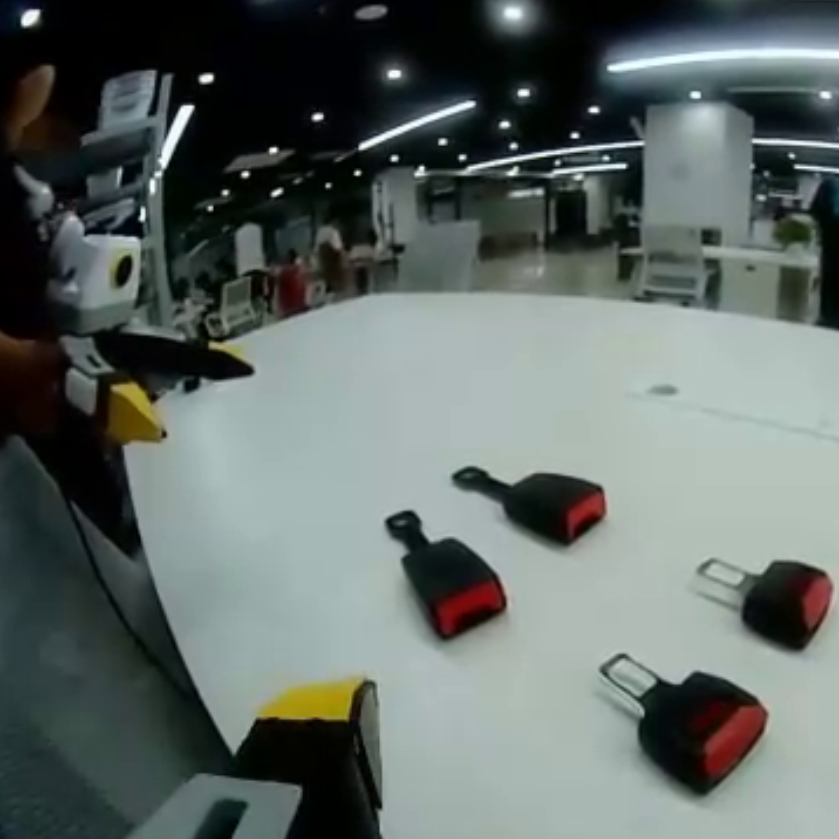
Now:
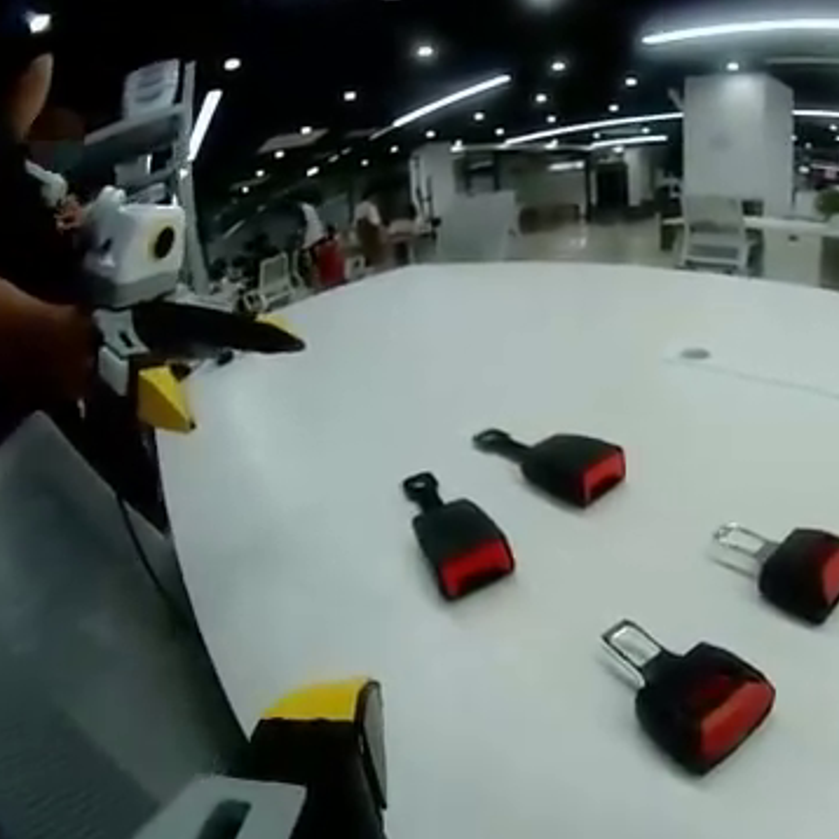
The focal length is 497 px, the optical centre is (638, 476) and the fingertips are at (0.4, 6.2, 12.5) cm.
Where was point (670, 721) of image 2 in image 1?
[673, 746]
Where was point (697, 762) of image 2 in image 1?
[701, 783]
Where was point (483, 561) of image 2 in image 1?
[477, 600]
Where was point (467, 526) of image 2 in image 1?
[458, 565]
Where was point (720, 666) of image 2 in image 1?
[717, 693]
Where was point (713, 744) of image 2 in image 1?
[715, 765]
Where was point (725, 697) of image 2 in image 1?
[723, 721]
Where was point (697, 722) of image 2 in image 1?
[699, 746]
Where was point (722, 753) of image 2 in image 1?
[723, 773]
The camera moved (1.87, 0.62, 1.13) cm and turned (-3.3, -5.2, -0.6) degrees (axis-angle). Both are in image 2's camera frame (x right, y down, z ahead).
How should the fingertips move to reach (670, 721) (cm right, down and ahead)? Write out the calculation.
Match in image 1: (673, 746)
Lens distortion: significant, but it mostly cancels in the depth
With the camera's turn undone = (673, 746) rotated by (3.3, 5.2, 0.6) degrees = (714, 713)
Parallax in x = 714 - 670 = 44 px
Pixels from centre = 714 - 638 = 76 px
Depth = (focal length · move right - pixels from centre · move ahead) / parallax = (497 · 1.87 - 76 · 1.13) / 44 = (929.39 - 85.88) / 44 = 843.51 / 44 = 19.2 cm
Right of the camera ≈ 1.4 cm
Down from the camera ≈ 10.4 cm
Offset = (right, down, depth) - fingertips = (1.4, 10.4, 19.2) - (0.4, 6.2, 12.5) = (1.0, 4.2, 6.7) cm
Between the fingers? no
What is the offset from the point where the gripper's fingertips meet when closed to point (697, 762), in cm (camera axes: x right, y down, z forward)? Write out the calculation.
Match in image 1: (701, 783)
Lens distortion: significant, but it mostly cancels in the depth
With the camera's turn undone = (701, 783) rotated by (3.3, 5.2, 0.6) degrees = (742, 750)
Parallax in x = 742 - 697 = 45 px
Pixels from centre = 742 - 638 = 104 px
Depth = (focal length · move right - pixels from centre · move ahead) / parallax = (497 · 1.87 - 104 · 1.13) / 45 = (929.39 - 117.52) / 45 = 811.87 / 45 = 18.0 cm
Right of the camera ≈ 2.4 cm
Down from the camera ≈ 11.9 cm
Offset = (right, down, depth) - fingertips = (2.4, 11.9, 18.0) - (0.4, 6.2, 12.5) = (2.0, 5.7, 5.5) cm
Between the fingers? no
